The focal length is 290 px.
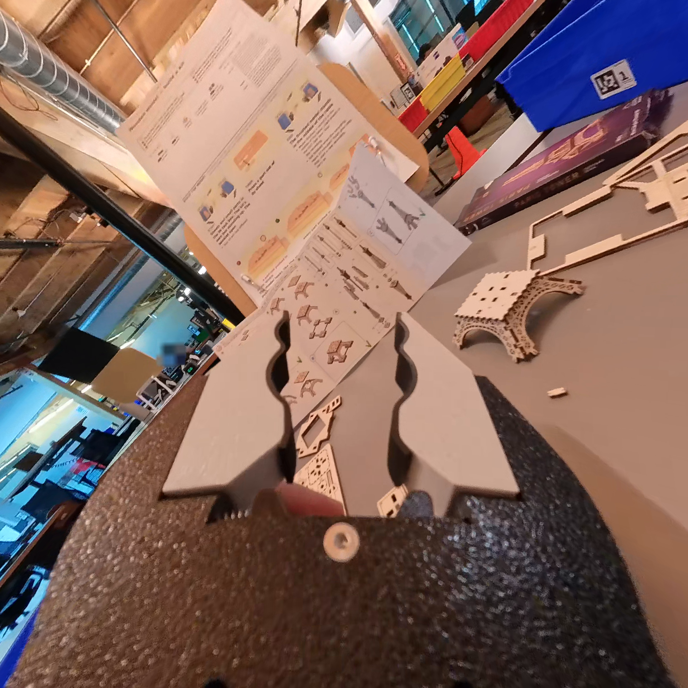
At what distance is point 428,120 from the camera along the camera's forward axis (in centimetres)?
153.3

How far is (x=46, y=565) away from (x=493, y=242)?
372.5cm

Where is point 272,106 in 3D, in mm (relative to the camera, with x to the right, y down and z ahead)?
(-103, -341, 415)

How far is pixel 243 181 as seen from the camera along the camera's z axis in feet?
1.411

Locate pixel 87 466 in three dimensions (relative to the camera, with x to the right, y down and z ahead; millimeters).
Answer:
(-3577, 1705, 4021)

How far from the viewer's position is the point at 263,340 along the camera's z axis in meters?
0.110

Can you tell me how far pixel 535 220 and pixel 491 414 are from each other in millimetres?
308

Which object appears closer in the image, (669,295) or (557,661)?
(557,661)

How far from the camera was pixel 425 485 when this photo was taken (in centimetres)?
6.8

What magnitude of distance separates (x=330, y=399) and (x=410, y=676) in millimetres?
325

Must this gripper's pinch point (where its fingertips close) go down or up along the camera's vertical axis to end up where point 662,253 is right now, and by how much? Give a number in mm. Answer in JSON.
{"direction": "up", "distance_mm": 42}

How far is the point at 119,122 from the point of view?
9.270 feet

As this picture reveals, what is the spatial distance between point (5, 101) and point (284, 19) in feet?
15.278

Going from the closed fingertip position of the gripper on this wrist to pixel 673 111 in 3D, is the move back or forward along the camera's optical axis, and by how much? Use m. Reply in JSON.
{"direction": "forward", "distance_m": 0.104}

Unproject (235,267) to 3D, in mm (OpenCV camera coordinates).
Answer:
(-166, -117, 442)

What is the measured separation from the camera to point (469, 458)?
0.068 m

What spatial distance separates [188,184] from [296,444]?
0.428 m

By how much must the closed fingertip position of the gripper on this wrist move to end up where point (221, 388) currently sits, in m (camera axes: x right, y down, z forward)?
(-0.037, 0.028, -0.065)

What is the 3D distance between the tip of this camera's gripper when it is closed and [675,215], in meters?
0.231

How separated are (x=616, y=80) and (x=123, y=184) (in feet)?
16.877

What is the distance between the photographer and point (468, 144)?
9.793 feet

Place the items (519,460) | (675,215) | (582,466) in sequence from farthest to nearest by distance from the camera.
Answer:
(675,215) → (582,466) → (519,460)

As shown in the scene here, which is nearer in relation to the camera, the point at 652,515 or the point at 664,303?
the point at 652,515

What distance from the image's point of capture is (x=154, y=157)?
1.549 feet

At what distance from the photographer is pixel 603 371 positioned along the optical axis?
0.519 ft

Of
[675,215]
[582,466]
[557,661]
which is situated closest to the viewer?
[557,661]

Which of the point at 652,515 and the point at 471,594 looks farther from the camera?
the point at 652,515
